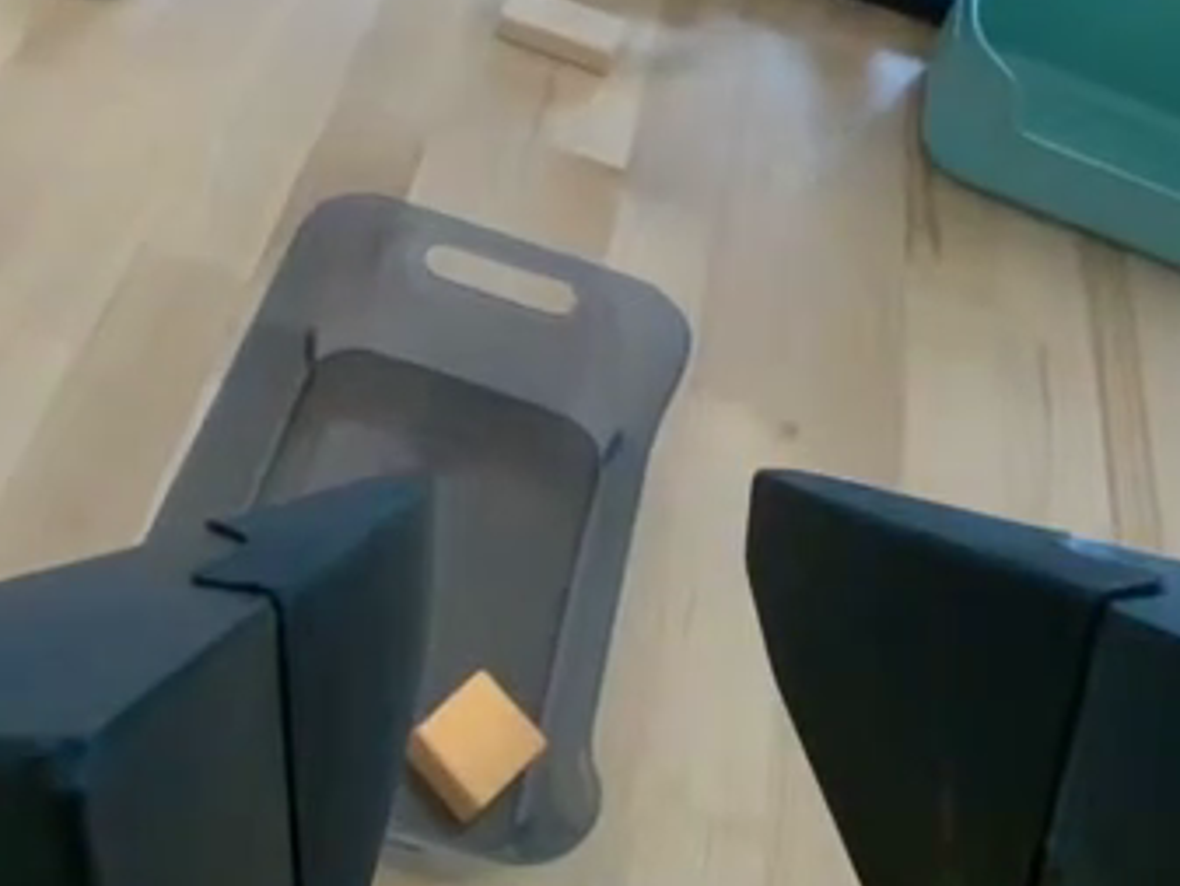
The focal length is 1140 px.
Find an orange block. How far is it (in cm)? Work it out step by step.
Position in the image: (477, 747)
Opposite edges: (424, 792), (520, 705)
Apparent size = sqrt((520 - 424)^2 + (792 - 705)^2) = 130 px
Actual size: about 4.1 cm
Depth = focal length * actual size / apparent size = 1140 * 4.1 / 130 = 36.0 cm
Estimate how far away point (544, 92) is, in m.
0.568
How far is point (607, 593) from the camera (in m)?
0.407
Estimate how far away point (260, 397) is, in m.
0.423
